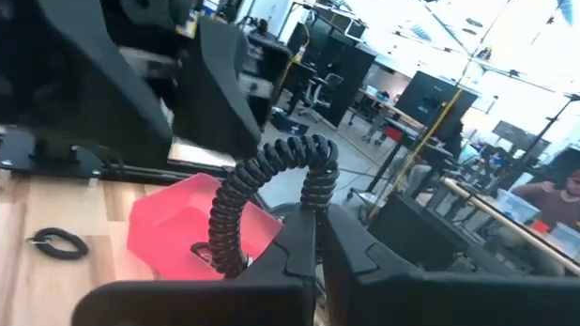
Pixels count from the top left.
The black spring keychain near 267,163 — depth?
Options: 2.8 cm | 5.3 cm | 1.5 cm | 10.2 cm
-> 10.2 cm
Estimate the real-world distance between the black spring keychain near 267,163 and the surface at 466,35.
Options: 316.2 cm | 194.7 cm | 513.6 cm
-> 513.6 cm
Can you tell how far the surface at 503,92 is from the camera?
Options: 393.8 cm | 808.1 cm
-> 393.8 cm
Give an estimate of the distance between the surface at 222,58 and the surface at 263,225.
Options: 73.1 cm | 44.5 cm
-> 44.5 cm
